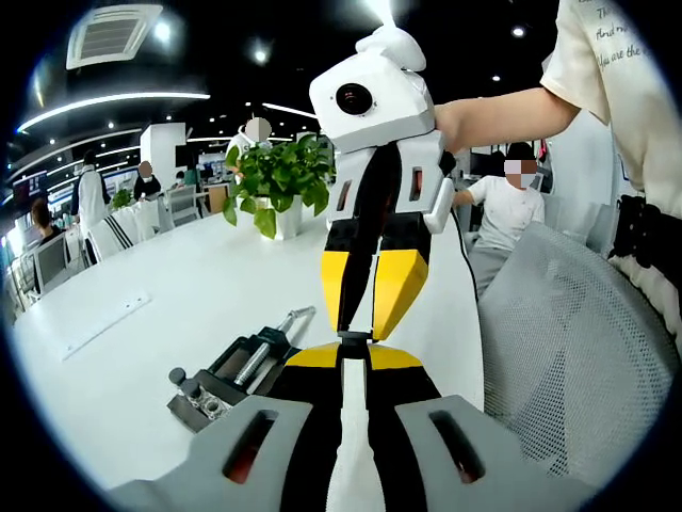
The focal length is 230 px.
Does the vise at (229,373) lie farther from the camera than pixel (304,123)? (yes/no)
Answer: No
The vise at (229,373) is how far from pixel (421,152)? In cm, please. Reply in plain English.
Answer: Around 25.6cm, point to point.
What's the depth to pixel (211,348)? In cm, please. Reply in plain English.
Answer: Its depth is about 24.2cm.
Checking: how far is pixel (296,331) from my camera right now? In cm, please. Reply in plain English.
Answer: Maybe 29.0cm.
